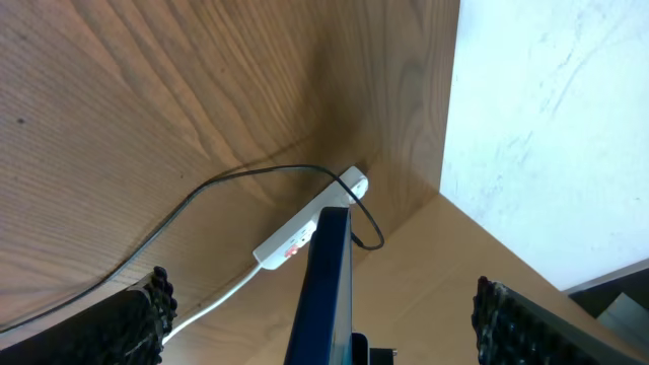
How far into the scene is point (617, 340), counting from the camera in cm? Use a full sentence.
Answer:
The estimated depth of point (617, 340) from the camera is 65.0cm.
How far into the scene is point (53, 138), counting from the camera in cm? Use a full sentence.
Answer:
The estimated depth of point (53, 138) from the camera is 22.2cm.
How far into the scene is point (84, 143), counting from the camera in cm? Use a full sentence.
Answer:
The estimated depth of point (84, 143) from the camera is 23.8cm.
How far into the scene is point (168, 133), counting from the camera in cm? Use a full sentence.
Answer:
The estimated depth of point (168, 133) from the camera is 27.5cm.
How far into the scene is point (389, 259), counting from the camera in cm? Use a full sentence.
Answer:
The estimated depth of point (389, 259) from the camera is 85.0cm.
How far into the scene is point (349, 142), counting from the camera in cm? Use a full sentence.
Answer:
The estimated depth of point (349, 142) from the camera is 46.0cm.
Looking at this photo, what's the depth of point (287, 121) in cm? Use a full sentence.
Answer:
Point (287, 121) lies at roughly 35.5cm from the camera.
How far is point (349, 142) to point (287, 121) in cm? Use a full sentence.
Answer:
The distance from point (349, 142) to point (287, 121) is 12.8cm.
